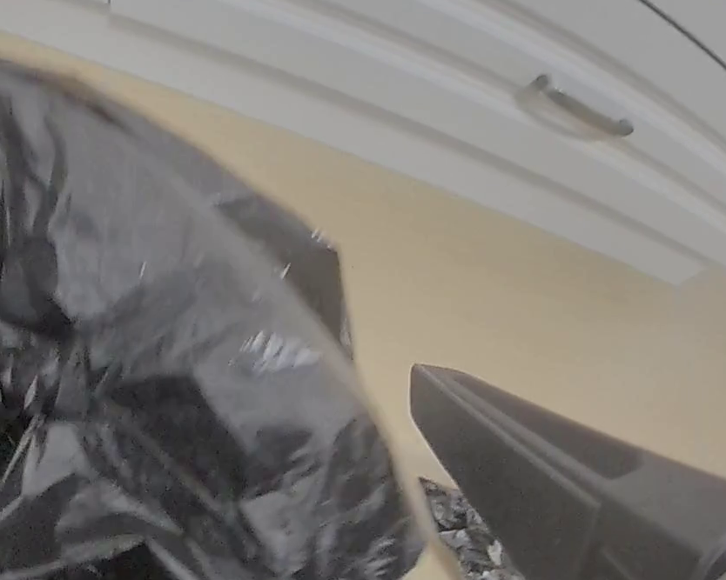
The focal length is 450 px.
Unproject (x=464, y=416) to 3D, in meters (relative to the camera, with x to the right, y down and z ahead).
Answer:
(0.021, 0.025, 0.095)

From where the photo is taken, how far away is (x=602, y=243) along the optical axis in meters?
0.57

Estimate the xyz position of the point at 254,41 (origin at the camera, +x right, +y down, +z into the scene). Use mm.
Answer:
(-77, -195, 316)

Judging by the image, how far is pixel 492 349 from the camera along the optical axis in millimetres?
451

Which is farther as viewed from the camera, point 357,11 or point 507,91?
point 507,91

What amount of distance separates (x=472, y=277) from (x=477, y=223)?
0.07 m

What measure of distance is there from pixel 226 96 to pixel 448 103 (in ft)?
0.66

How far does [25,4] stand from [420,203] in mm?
440

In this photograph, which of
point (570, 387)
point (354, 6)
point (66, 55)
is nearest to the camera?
point (354, 6)

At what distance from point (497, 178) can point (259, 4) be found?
0.965 feet

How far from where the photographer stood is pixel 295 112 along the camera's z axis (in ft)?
1.31

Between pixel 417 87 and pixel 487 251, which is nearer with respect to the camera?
pixel 417 87

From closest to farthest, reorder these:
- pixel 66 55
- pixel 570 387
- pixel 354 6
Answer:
pixel 354 6
pixel 66 55
pixel 570 387

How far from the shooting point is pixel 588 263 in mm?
574

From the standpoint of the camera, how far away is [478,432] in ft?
0.30

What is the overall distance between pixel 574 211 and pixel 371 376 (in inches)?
11.82

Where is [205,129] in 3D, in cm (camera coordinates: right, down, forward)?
(-14.2, -14.6, 38.2)

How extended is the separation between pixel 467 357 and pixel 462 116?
0.21 m

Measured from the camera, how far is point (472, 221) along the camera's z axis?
0.50m

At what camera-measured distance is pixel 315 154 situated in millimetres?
432

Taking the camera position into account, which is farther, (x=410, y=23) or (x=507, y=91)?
(x=507, y=91)

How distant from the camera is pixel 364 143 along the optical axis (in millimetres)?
433

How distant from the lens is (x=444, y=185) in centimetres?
48.6
